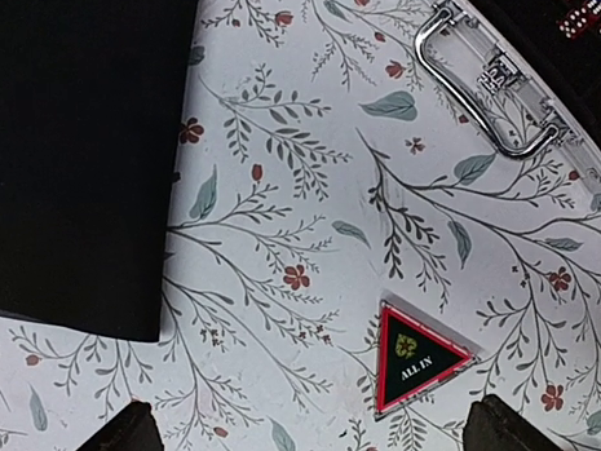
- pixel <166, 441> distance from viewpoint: 0.229 metres.
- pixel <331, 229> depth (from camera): 0.243 metres.
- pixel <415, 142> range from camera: 0.248 metres.
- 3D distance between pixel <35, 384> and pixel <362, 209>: 0.229 metres.
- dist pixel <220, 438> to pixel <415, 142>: 0.205 metres.
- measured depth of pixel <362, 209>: 0.244 metres.
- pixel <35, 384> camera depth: 0.231 metres.
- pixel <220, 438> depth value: 0.229 metres.
